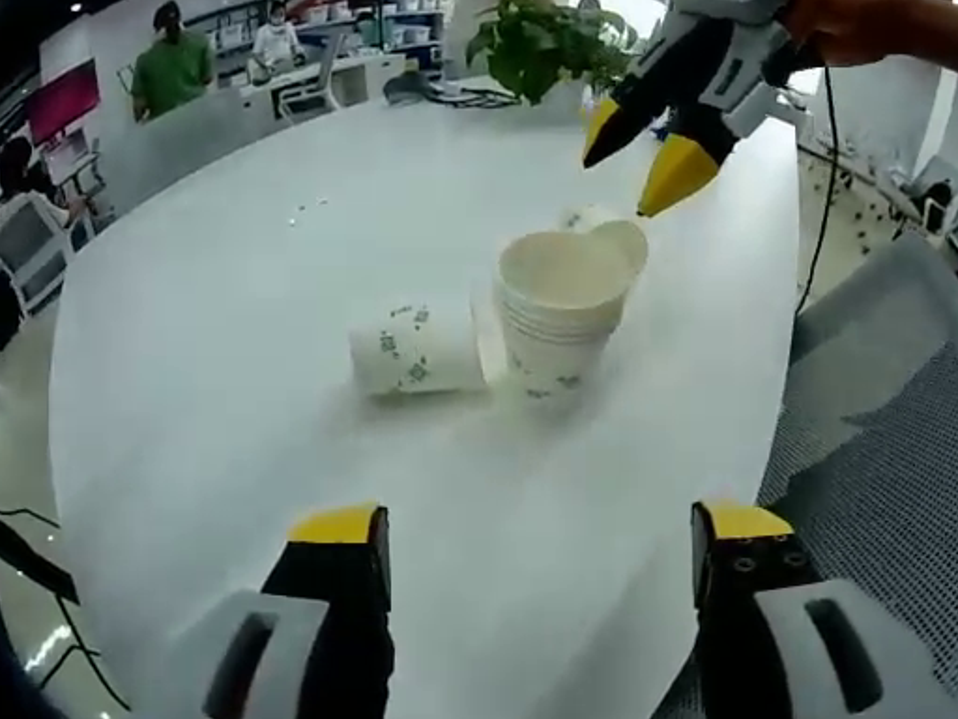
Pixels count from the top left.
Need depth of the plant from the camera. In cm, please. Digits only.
63.5

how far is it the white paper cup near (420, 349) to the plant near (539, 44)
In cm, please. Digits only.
69.7

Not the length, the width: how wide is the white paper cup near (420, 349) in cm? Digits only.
5.8

